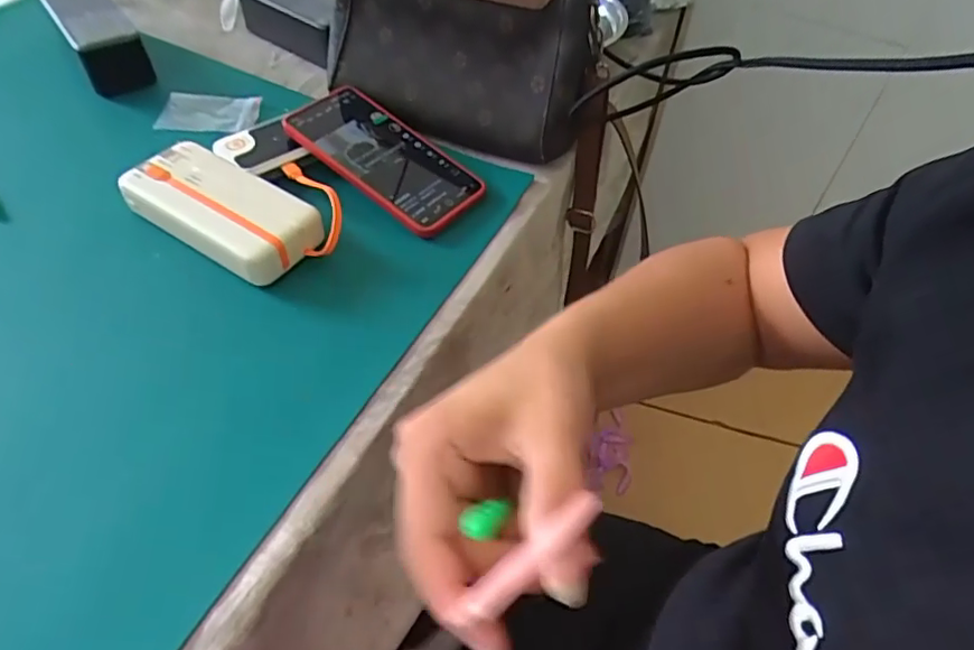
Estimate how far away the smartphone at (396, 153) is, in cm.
51.2
